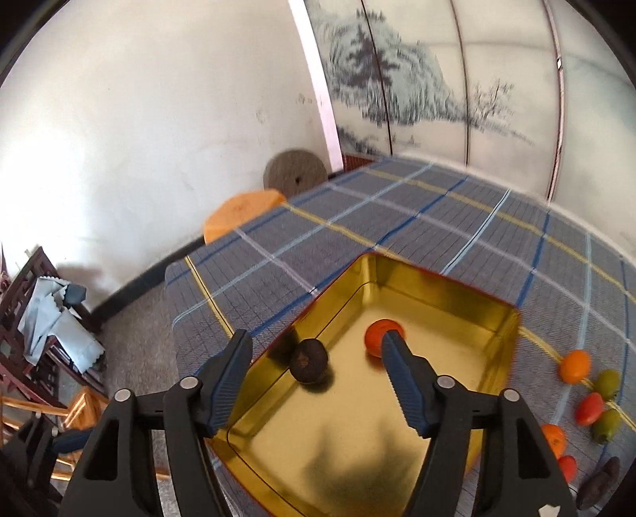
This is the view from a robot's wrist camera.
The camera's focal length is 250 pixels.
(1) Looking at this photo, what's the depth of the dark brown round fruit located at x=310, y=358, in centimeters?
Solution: 20 cm.
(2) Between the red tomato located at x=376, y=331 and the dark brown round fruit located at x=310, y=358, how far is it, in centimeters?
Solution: 6 cm.
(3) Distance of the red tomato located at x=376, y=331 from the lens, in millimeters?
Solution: 211 mm.
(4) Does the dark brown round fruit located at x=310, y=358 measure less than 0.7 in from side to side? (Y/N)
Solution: N.
